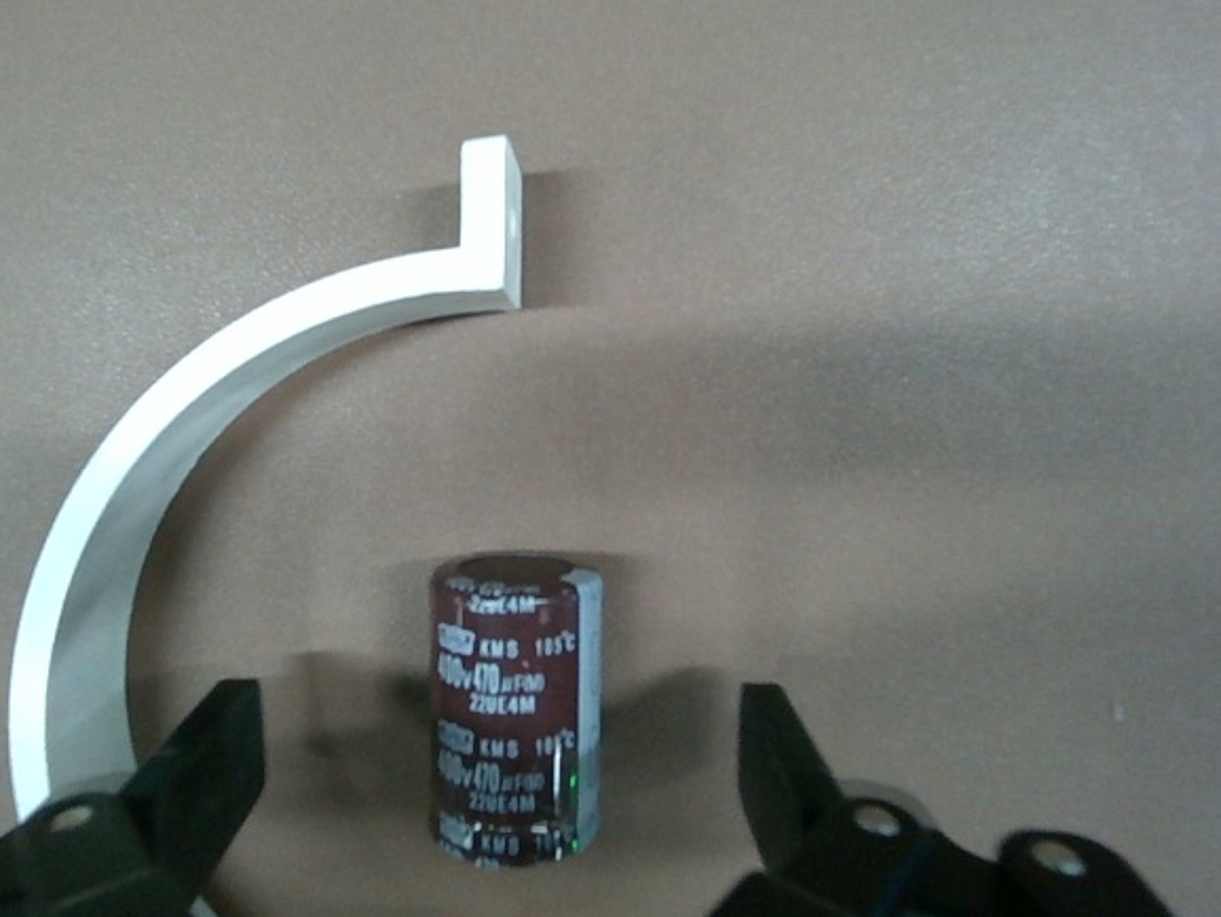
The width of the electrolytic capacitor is 2.7 centimetres.
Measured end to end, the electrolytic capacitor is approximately 4.9 centimetres.
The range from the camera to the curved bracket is 14.0 centimetres.
